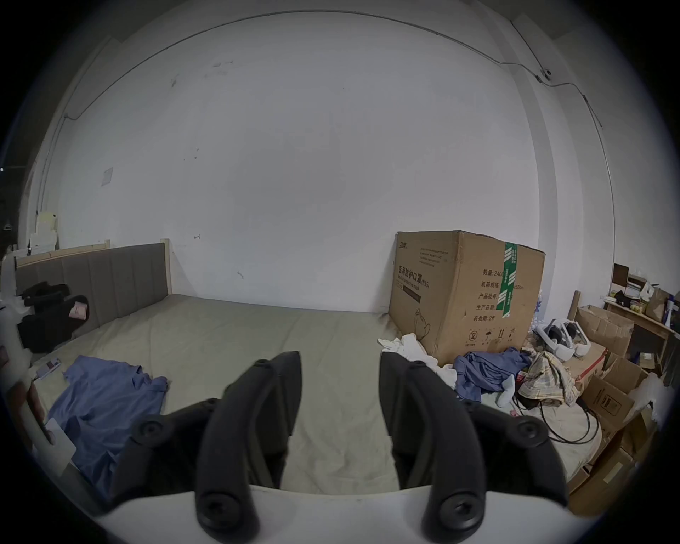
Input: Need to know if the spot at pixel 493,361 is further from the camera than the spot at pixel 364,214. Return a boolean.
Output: False
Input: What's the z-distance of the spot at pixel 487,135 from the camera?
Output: 104.8 cm.
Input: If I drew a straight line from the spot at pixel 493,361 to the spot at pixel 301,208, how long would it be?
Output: 118.2 cm.
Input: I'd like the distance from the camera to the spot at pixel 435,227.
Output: 116.3 cm.
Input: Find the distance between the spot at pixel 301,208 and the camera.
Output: 110.1 cm.
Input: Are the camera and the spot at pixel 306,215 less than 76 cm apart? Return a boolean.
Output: False
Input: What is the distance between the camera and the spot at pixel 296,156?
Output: 104.4 cm.
